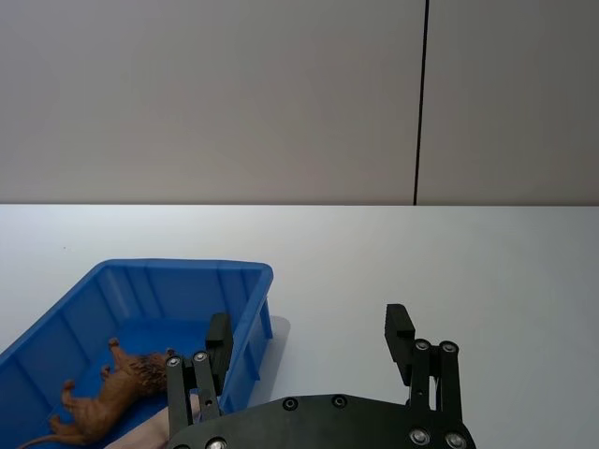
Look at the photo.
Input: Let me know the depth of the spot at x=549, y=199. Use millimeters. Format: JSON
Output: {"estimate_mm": 505}
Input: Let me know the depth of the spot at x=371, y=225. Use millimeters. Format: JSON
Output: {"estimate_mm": 504}
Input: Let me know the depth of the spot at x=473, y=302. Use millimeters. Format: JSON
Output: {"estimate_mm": 368}
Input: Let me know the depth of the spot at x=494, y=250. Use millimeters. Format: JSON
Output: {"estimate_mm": 435}
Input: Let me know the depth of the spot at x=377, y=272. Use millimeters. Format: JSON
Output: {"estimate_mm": 421}
